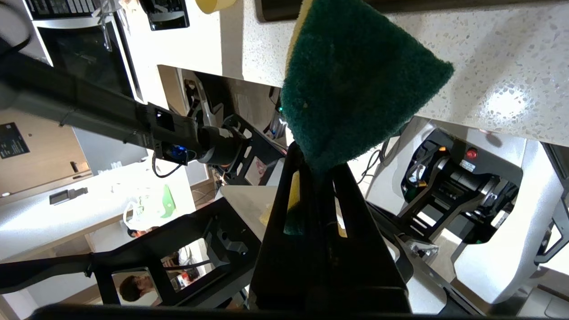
Query: Say how far the point at column 107, row 260 is from the point at column 146, row 58. (Unit: inches)
Result: 40.3
Query: Tell me the distance from the camera to the point at column 146, row 58. (Unit: inches)
Result: 43.4
Query: Camera-wise, the point at column 479, row 38 or the point at column 217, row 111, which is closer?
Result: point at column 479, row 38
Query: Find the depth of the point at column 495, row 267. (Unit: inches)
Result: 35.6
